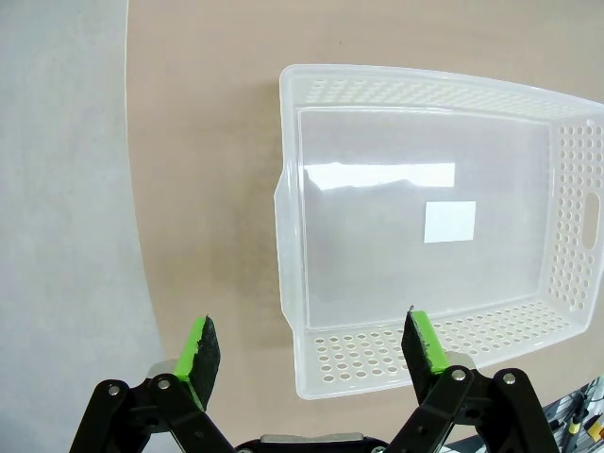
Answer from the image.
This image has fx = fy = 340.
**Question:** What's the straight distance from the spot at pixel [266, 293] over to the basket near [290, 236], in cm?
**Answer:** around 10.1 cm

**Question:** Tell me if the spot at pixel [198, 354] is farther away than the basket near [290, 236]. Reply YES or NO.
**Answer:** NO

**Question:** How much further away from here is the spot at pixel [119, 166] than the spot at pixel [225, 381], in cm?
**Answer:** around 65.6 cm

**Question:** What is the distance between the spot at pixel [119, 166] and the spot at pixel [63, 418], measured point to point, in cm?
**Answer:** around 123.9 cm

